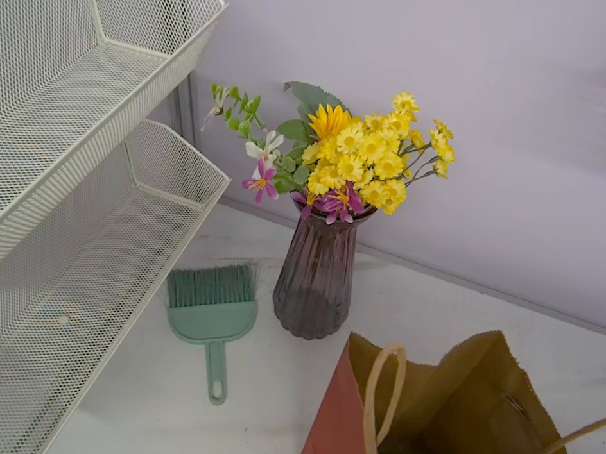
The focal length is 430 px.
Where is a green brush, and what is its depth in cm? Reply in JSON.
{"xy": [210, 313], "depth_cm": 59.2}
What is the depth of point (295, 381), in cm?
54.2
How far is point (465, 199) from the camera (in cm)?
57.5
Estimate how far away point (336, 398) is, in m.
0.281
